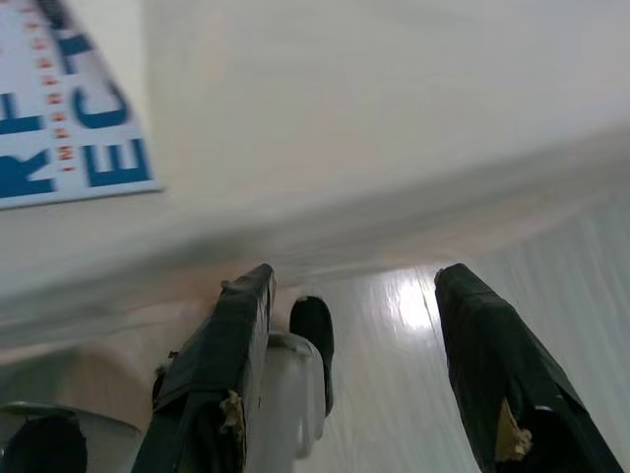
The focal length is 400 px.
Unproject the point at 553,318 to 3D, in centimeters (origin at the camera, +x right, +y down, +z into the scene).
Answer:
(39.6, 14.2, 66.4)

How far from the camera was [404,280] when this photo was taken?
69.3 centimetres

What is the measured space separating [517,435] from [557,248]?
0.722 metres

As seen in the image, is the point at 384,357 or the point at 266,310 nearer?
the point at 266,310

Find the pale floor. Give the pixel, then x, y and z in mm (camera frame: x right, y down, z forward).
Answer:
(551, 267), at (400, 59, 675)

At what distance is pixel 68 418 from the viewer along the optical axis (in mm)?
298

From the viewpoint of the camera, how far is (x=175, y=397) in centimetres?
6.3

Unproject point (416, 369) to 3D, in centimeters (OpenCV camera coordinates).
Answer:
(17.2, 22.9, 67.5)

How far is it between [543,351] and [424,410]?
659mm

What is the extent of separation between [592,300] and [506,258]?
15.1 centimetres

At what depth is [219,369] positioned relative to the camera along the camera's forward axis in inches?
2.59

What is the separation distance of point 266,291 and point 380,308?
62.3cm

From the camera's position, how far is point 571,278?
0.671m

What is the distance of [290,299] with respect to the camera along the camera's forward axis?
630mm

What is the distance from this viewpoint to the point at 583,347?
2.145 ft

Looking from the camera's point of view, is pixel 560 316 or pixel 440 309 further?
pixel 560 316

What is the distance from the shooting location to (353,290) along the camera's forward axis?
2.262ft

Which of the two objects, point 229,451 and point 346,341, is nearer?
point 229,451
